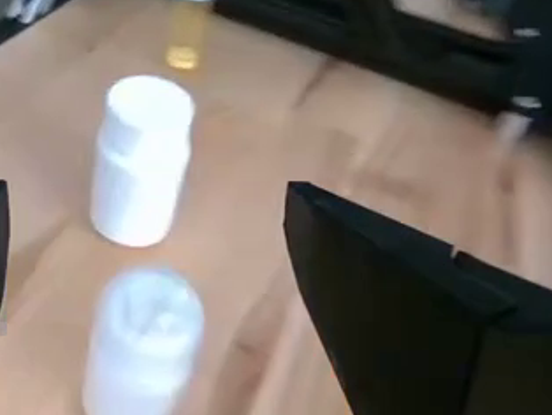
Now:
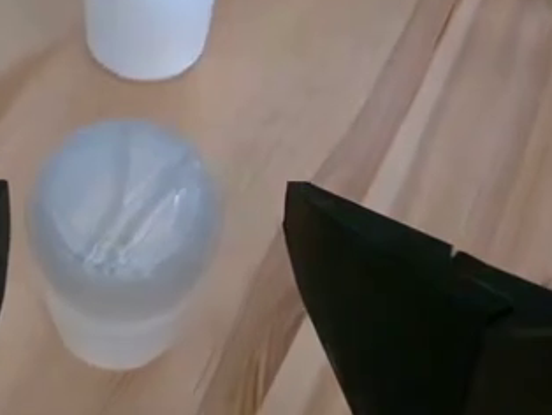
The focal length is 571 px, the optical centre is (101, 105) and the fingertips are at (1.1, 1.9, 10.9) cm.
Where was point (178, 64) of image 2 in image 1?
[154, 237]
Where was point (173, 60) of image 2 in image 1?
[150, 235]
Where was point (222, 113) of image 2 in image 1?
[185, 270]
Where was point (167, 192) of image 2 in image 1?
[174, 302]
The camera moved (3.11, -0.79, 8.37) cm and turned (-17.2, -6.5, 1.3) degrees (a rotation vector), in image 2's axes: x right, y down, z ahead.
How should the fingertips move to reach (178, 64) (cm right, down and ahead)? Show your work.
In image 1: (154, 237)
Lens distortion: small
Corrected for the turn = (154, 237) rotated by (17.2, 6.5, -1.3) degrees = (220, 62)
Shift in x = 220 - 178 = 42 px
Pixels from centre = 220 - 101 = 119 px
Depth = (focal length × move right - pixels from centre × move ahead) / shift = (571 × 3.11 - 119 × 8.37) / 42 = (1775.81 - 996.03) / 42 = 779.78 / 42 = 18.6 cm
Right of the camera = (x - centre x) × depth / focal length = (178 - 101) × 18.6 / 571 = 2.5 cm
Down from the camera = (y - centre y) × depth / focal length = (64 - 105) × 18.6 / 571 = -1.3 cm
Offset = (right, down, depth) - fingertips = (2.5, -1.3, 18.6) - (1.1, 1.9, 10.9) = (1.4, -3.2, 7.7) cm
If I closed now, would that point be between the fingertips? no
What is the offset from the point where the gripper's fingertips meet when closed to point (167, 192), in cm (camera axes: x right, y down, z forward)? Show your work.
In image 1: (174, 302)
Lens distortion: small
Corrected for the turn = (174, 302) rotated by (17.2, 6.5, -1.3) degrees = (238, 123)
Shift in x = 238 - 167 = 71 px
Pixels from centre = 238 - 101 = 137 px
Depth = (focal length × move right - pixels from centre × move ahead) / shift = (571 × 3.11 - 137 × 8.37) / 71 = (1775.81 - 1146.69) / 71 = 629.12 / 71 = 8.9 cm
Right of the camera = (x - centre x) × depth / focal length = (167 - 101) × 8.9 / 571 = 1.0 cm
Down from the camera = (y - centre y) × depth / focal length = (192 - 105) × 8.9 / 571 = 1.4 cm
Offset = (right, down, depth) - fingertips = (1.0, 1.4, 8.9) - (1.1, 1.9, 10.9) = (-0.1, -0.5, -2.0) cm
If I closed now, would that point be between the fingertips? maybe
